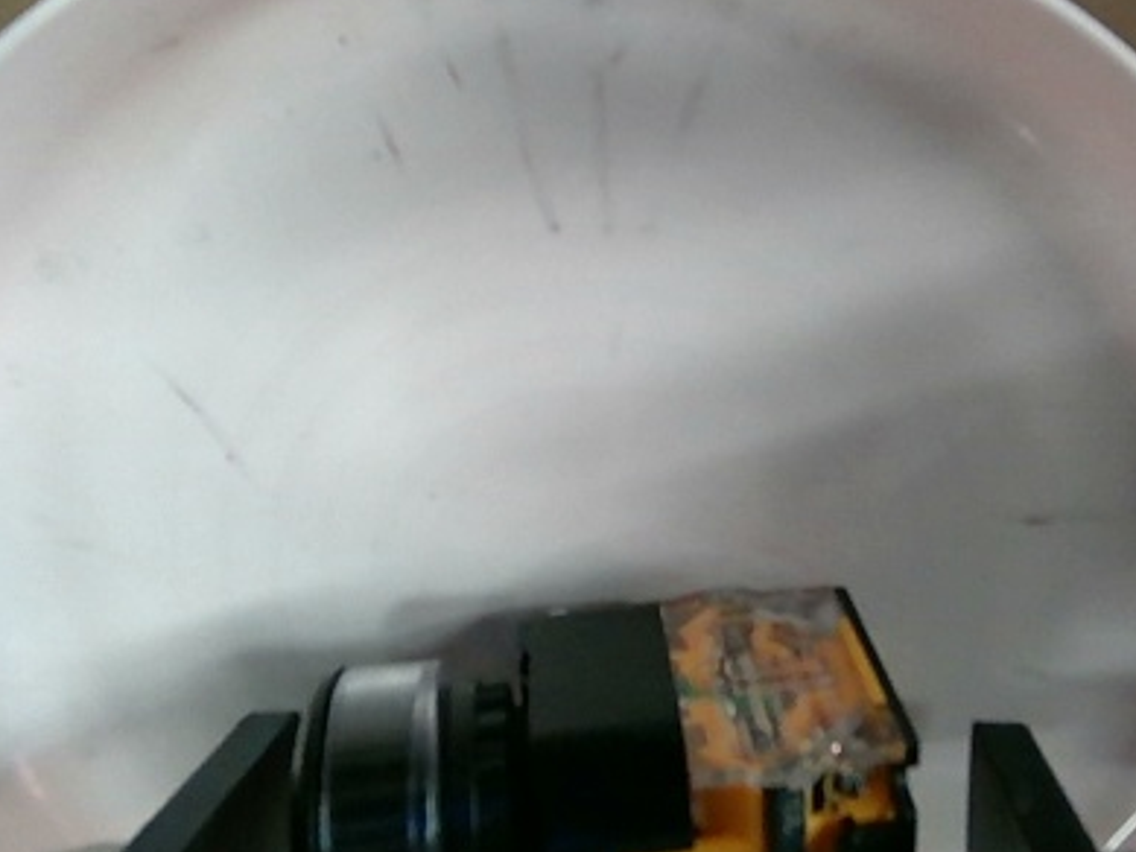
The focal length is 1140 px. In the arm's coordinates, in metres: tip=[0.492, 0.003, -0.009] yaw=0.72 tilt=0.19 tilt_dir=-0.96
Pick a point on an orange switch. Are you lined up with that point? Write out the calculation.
Orange switch: at (611, 803)
Where the gripper would land: (648, 749)
Offset right in the image ≈ 0.000 m
Offset up in the image ≈ 0.023 m, after correcting for the viewing angle (in raw pixels, the point is below the landing spot)
Image right, in the arm's axes = (cos(yaw), sin(yaw)) = (cos(0.72), sin(0.72)) = (0.752, 0.659)
Image up, in the arm's axes = (-sin(yaw), cos(yaw)) = (-0.659, 0.752)
Move = offset right × image right + offset up × image up = 0.000 × (0.752, 0.659) + 0.023 × (-0.659, 0.752) = (-0.015, 0.017) m
New position = tip + move = (0.492, 0.003) + (-0.015, 0.017) = (0.477, 0.020) m
Distance to move = √((-0.015)² + 0.017²) = 0.023 m
Lined up (within 0.02 m)? 0.023 ≥ 0.02, so no
